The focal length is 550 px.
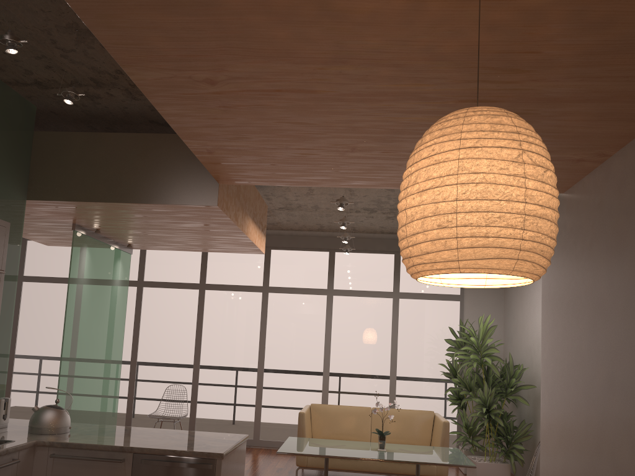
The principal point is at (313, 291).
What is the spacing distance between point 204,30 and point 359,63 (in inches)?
25.9

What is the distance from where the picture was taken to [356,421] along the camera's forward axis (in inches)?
278

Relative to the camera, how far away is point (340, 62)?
236 cm

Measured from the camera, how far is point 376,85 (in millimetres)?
2549

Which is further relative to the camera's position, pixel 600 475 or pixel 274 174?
pixel 274 174

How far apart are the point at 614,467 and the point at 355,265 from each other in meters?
5.76

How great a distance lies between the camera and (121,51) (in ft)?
7.75

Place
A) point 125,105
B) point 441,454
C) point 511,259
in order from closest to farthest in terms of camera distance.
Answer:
1. point 511,259
2. point 125,105
3. point 441,454

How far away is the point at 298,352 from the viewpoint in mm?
8475

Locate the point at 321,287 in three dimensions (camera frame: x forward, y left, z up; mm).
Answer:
(8561, -125, 60)

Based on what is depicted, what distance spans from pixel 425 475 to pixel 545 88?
194 inches

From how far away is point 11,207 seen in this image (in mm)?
4197

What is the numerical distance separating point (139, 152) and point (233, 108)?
175 cm

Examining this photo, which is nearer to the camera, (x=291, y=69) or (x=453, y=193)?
(x=453, y=193)

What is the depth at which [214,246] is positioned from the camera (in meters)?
6.06

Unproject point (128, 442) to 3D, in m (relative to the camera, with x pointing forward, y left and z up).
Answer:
(3.50, 1.19, -0.97)

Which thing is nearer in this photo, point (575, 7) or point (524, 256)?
point (524, 256)

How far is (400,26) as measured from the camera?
2078 millimetres

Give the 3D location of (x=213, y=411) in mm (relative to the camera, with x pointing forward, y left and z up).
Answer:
(8487, 1560, -1863)

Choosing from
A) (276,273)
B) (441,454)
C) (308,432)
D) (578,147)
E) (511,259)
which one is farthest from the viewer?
(276,273)

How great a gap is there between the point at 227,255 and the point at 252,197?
10.9 feet

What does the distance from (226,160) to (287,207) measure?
3.55 meters

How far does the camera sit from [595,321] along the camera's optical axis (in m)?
3.39
